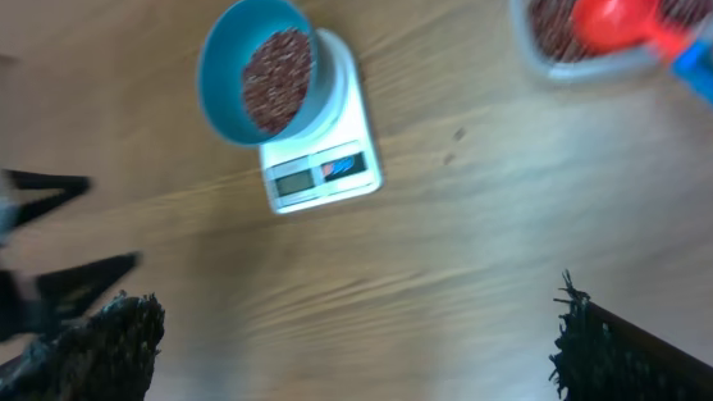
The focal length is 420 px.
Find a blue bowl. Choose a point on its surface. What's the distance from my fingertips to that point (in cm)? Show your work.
Where the fingertips would meet: at (364, 321), depth ≈ 9.5 cm
Blue bowl: at (261, 16), depth ≈ 48.6 cm
Forward = object depth − fingertip depth = 48.6 − 9.5 = 39.1 cm
Right of the fingertips ≈ -12.1 cm
Down from the fingertips ≈ -21.4 cm
Distance = √(forward² + right² + down²) = √(39.1² + (-12.1)² + (-21.4)²) = 46.2 cm
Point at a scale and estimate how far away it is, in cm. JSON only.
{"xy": [319, 164], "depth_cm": 50.7}
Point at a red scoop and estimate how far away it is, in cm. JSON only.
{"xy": [617, 23], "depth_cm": 33.5}
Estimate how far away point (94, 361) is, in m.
0.072
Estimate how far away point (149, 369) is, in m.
0.090
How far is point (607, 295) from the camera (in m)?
0.384
